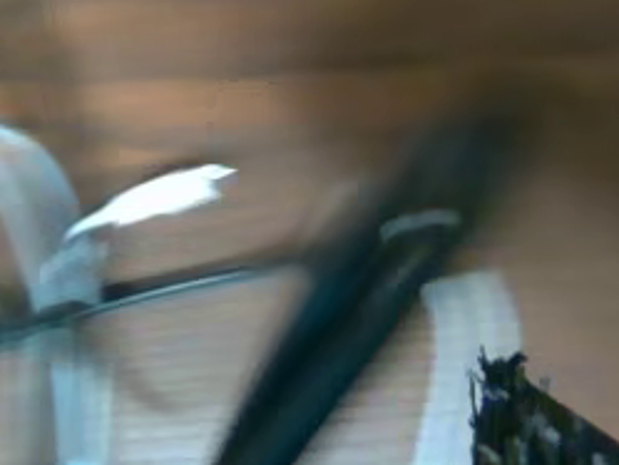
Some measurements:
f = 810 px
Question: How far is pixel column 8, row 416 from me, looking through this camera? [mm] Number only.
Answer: 227

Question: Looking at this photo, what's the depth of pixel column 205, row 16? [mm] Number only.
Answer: 229

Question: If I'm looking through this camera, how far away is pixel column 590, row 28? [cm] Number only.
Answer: 22.4

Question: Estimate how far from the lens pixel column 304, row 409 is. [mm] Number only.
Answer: 224

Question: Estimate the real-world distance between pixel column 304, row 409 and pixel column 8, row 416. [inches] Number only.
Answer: 3.3

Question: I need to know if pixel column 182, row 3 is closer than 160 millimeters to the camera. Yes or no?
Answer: No

